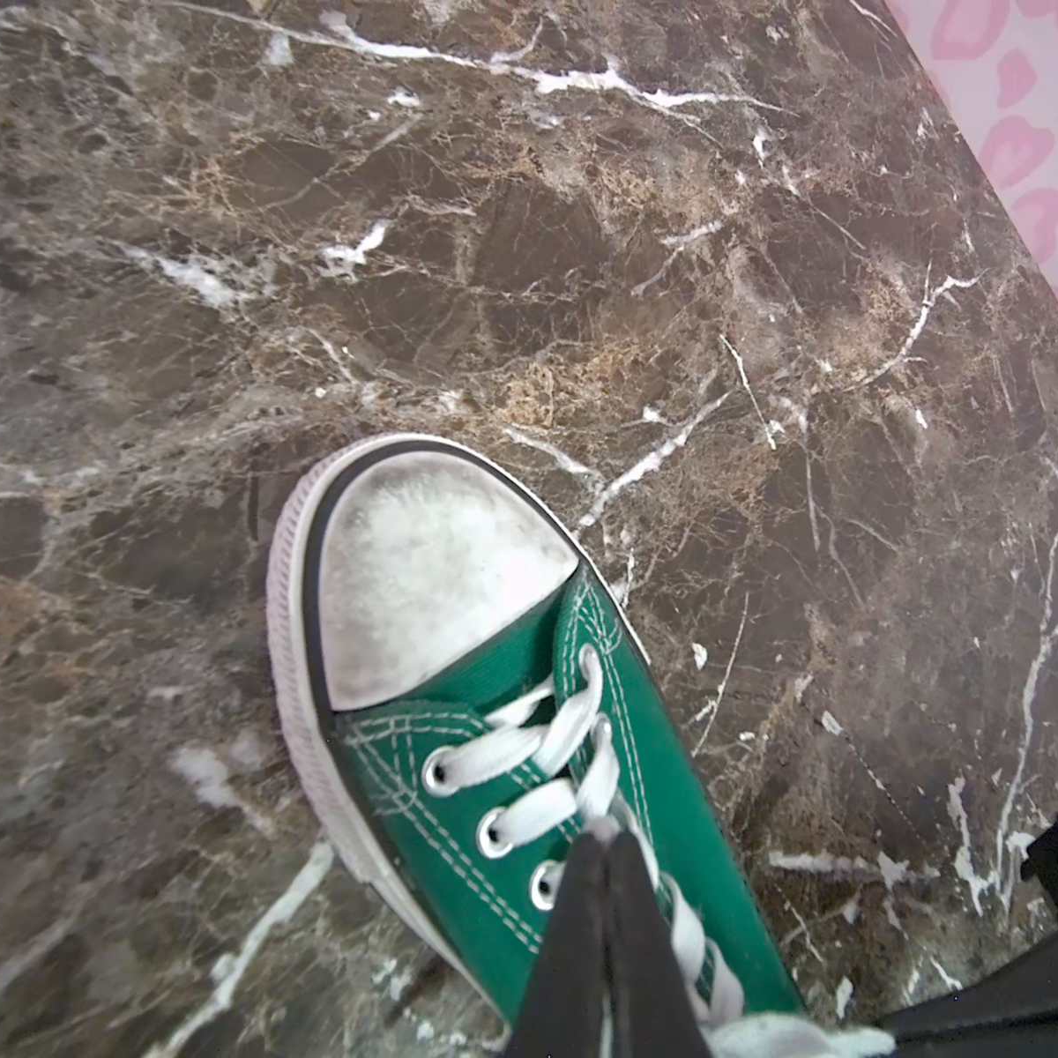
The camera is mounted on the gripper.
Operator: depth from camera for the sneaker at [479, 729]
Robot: 13.3cm
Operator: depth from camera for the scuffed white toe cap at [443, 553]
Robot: 13.9cm
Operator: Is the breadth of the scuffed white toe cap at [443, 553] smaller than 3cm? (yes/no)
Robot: no
